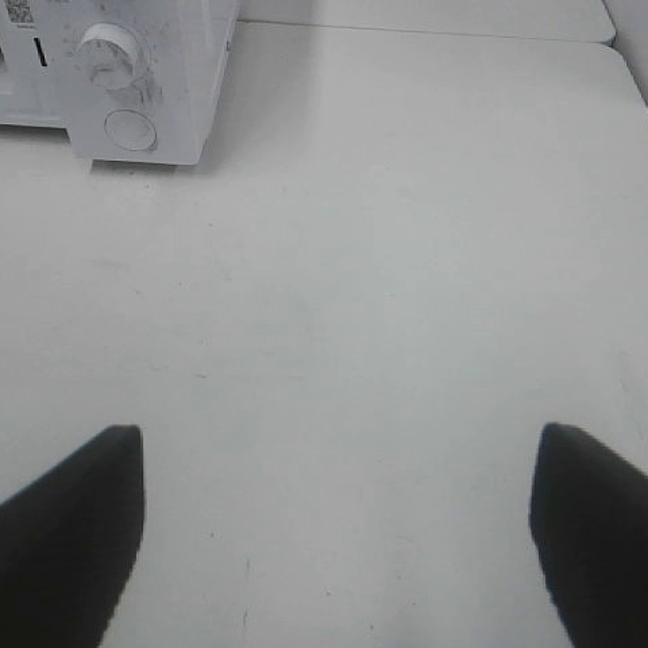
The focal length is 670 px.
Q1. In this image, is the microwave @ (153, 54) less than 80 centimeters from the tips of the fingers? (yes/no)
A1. Yes.

